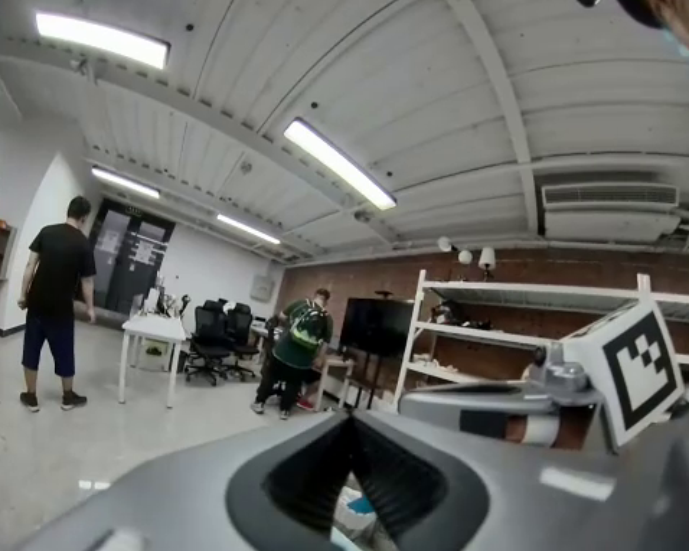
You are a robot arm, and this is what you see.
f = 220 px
How far into the scene is the spot at 523,309, counting from the camera? Use metres.
1.88 m
Please tell me the depth of the spot at 425,206 as seen from the camera. Use metres.
2.59 m
Depth estimate for the spot at 346,491, please. Use metres.
0.92 m
From this vantage point, how far off is the spot at 434,224? Use metres.
2.89 m
Distance from camera to the spot at 172,276 minus distance to the spot at 464,157: what is it? Use metres.
2.51 m
What depth does the camera see the spot at 522,342 at? Use metres.
1.33 m
